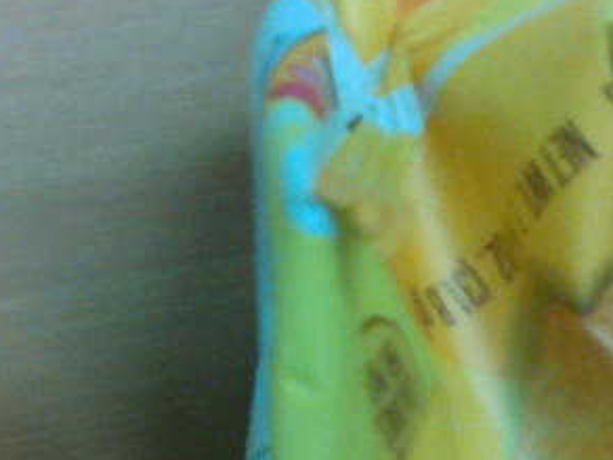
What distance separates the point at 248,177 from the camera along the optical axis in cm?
17.0

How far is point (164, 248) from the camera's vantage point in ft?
0.550

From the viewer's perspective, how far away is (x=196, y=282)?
0.168 metres

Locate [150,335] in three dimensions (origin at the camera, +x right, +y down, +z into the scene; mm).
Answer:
(-21, 14, 167)

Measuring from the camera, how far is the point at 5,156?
0.537ft

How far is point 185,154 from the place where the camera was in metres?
0.169

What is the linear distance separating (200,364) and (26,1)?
53 millimetres

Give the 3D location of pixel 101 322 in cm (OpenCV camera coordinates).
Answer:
(-2.7, 1.2, 16.5)

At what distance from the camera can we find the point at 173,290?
0.550 feet

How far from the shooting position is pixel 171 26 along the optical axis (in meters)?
0.169

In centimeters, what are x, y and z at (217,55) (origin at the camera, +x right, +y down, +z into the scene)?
(-1.2, -2.3, 17.0)

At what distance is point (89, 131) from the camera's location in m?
0.166

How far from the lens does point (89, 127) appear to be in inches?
6.55

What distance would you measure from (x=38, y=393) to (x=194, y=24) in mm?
53
